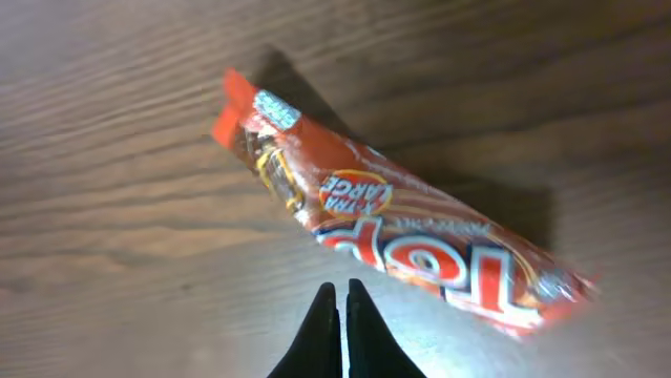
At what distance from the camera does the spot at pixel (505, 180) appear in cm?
15.2 cm

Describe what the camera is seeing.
A shiny red wrapped packet with printed lettering lies at an angle on a brown wood-grain surface. The dark tips of a gripper reach in from the bottom edge, and the picture is somewhat blurry.

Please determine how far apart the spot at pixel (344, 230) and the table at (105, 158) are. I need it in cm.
15.6 cm

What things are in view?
A red packet, a brown wood-grain surface and the black tips of a gripper.

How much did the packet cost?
I can't tell its price from the photo.

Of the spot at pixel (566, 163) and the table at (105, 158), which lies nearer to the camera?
the spot at pixel (566, 163)

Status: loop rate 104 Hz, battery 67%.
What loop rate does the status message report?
104 Hz

